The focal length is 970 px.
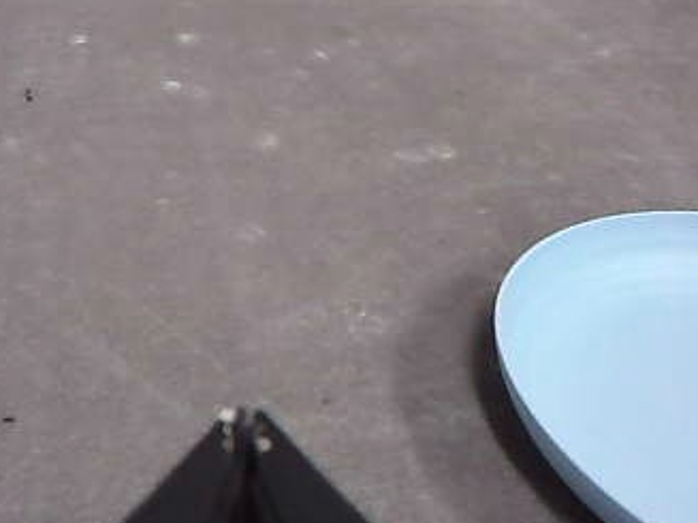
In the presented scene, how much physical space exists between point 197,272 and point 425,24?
0.329 metres

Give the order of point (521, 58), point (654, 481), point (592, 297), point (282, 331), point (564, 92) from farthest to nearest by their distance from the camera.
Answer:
1. point (521, 58)
2. point (564, 92)
3. point (592, 297)
4. point (282, 331)
5. point (654, 481)

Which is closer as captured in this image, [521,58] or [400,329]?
[400,329]

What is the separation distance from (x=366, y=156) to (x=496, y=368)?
159 millimetres

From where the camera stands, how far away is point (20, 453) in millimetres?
277

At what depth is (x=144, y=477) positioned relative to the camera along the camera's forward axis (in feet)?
0.906

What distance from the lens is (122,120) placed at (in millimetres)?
471

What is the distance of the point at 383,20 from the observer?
0.635m

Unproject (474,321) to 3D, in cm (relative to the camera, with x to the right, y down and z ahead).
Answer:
(4.6, 2.2, 36.4)

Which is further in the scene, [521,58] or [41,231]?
[521,58]

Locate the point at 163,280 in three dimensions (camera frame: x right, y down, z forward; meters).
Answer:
(-0.070, 0.007, 0.360)

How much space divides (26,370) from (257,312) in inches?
3.35

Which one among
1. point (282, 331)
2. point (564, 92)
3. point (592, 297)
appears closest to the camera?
point (282, 331)

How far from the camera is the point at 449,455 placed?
0.302 meters

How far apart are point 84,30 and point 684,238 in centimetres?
36.0

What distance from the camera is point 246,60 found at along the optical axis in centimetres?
55.4

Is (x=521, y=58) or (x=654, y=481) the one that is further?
(x=521, y=58)

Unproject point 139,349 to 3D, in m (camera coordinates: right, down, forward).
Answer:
(-0.071, 0.030, 0.324)

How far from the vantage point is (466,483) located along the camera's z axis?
29.2 centimetres

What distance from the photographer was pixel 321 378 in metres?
0.323

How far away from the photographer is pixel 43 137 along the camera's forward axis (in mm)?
446

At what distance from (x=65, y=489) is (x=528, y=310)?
16.4cm

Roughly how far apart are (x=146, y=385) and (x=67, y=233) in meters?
0.098
